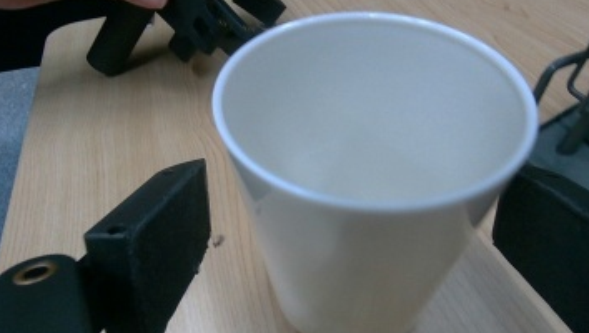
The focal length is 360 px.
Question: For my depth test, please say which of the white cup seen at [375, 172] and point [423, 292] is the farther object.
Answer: That would be the white cup seen at [375, 172].

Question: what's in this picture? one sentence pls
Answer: A white cup stands on a light wood table between black gripper fingers, with part of a hand and some black equipment at the top left.

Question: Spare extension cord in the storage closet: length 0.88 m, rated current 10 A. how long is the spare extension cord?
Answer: 0.88 m

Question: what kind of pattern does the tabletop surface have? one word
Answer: Woodgrain

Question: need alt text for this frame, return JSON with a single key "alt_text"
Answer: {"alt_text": "Empty white cup on a light wooden table between two black gripper fingers"}

